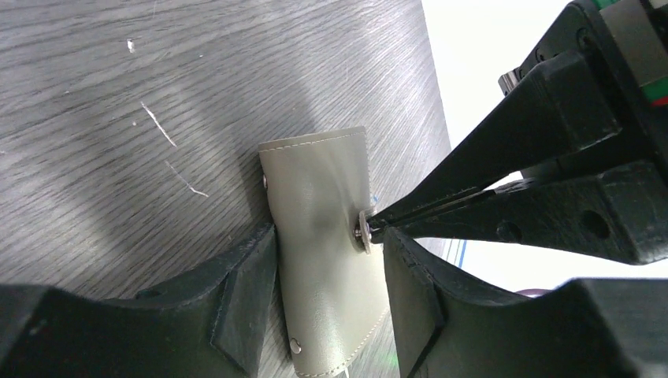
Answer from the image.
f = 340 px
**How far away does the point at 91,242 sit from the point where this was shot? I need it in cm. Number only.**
9.2

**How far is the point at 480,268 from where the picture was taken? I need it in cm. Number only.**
58.3

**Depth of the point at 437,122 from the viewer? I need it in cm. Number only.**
41.9

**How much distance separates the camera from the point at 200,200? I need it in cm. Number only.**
12.3

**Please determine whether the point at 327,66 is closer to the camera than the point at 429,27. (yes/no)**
yes

